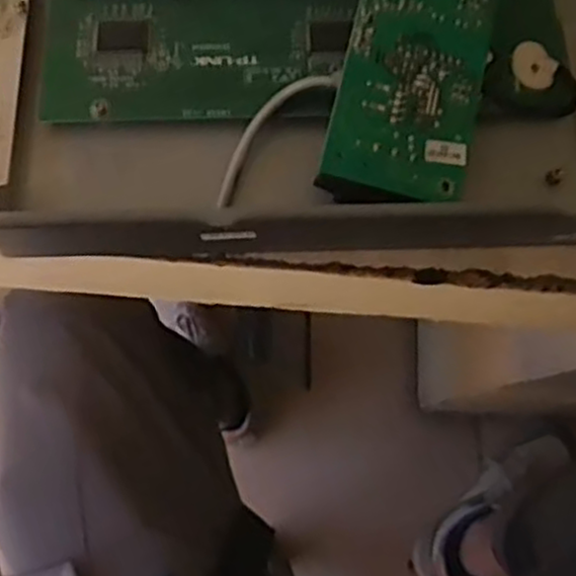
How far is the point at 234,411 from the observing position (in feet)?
3.114

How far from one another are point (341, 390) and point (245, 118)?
76.4cm

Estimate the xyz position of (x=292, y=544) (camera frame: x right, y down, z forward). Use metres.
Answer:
(0.002, 0.313, 1.052)

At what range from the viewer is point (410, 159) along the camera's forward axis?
270 mm

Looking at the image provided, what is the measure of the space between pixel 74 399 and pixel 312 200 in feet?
1.088

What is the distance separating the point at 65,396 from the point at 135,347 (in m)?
0.066

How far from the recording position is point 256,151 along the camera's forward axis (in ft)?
0.980

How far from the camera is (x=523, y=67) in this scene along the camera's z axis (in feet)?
0.984

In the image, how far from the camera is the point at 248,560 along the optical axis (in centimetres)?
57.3

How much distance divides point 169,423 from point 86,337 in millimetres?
90

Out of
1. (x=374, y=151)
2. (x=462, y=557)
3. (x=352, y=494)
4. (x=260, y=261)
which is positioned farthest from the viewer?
(x=352, y=494)

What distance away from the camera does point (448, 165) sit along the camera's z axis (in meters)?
0.272

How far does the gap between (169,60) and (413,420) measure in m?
0.828

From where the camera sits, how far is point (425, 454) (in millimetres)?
1061

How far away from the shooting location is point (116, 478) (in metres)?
0.543

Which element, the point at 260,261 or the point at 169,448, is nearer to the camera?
the point at 260,261

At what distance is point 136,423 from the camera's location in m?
0.574

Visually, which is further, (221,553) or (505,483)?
(505,483)

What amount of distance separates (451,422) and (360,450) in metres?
0.127

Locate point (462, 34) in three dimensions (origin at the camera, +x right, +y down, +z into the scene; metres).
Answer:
(0.066, -0.095, 0.274)

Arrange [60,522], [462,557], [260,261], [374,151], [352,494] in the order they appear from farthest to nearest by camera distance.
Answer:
[352,494] → [462,557] → [60,522] → [260,261] → [374,151]

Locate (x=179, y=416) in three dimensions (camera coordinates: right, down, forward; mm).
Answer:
(-84, 93, 610)

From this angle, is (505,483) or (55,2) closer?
(55,2)
